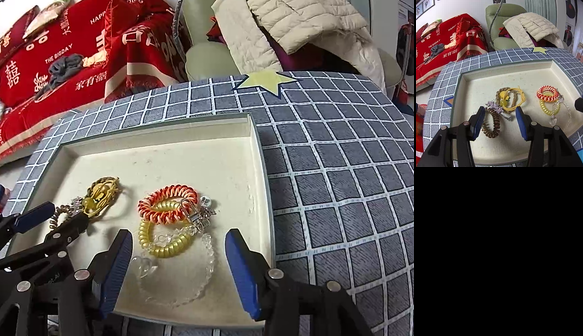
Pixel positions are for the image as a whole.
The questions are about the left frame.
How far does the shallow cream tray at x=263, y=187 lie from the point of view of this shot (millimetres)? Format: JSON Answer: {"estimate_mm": 177}
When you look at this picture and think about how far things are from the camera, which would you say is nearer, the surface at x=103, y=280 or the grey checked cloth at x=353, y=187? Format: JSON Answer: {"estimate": "surface at x=103, y=280"}
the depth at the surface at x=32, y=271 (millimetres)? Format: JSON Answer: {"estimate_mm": 90}
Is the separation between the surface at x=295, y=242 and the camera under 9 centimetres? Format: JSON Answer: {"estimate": false}
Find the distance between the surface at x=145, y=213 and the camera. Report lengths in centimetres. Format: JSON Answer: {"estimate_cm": 18}
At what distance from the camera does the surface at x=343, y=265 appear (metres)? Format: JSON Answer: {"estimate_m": 0.14}
